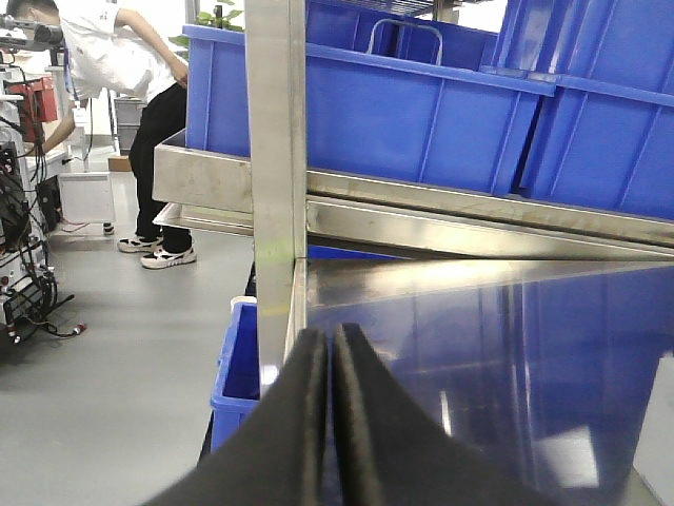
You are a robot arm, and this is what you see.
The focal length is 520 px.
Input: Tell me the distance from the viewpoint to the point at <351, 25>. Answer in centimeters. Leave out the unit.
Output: 127.7
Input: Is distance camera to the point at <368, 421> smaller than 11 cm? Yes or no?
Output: yes
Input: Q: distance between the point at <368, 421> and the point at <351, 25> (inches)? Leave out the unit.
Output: 51.6
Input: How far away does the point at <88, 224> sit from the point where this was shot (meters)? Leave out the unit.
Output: 2.982
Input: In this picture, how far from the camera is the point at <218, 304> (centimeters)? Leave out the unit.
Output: 218.7
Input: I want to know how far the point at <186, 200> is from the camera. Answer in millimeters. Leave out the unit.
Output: 663
